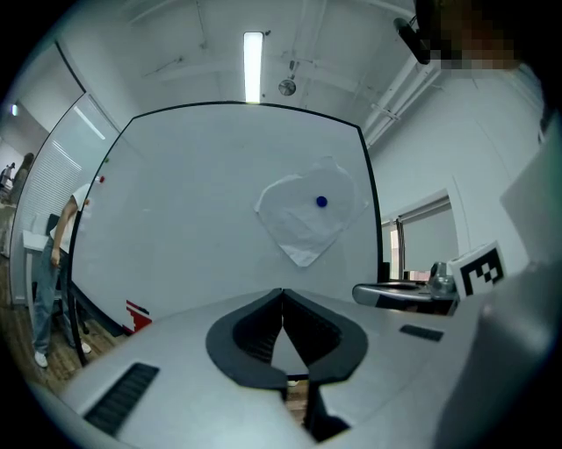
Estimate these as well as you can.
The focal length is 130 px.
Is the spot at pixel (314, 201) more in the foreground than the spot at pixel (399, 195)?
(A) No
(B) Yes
(B)
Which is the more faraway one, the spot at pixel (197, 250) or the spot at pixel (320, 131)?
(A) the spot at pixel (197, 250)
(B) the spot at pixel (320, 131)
(B)
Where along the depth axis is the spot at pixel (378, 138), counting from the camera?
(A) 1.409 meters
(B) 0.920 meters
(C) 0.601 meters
(A)
